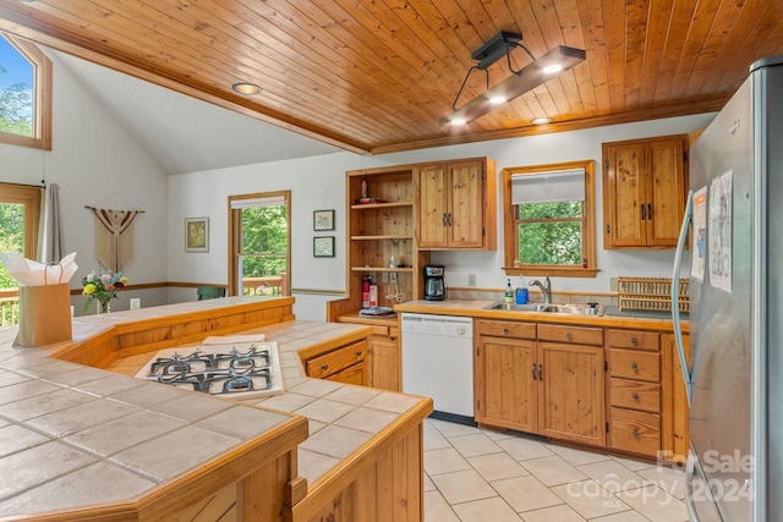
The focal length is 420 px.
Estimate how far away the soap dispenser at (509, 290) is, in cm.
376.8
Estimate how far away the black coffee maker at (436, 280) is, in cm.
400.8
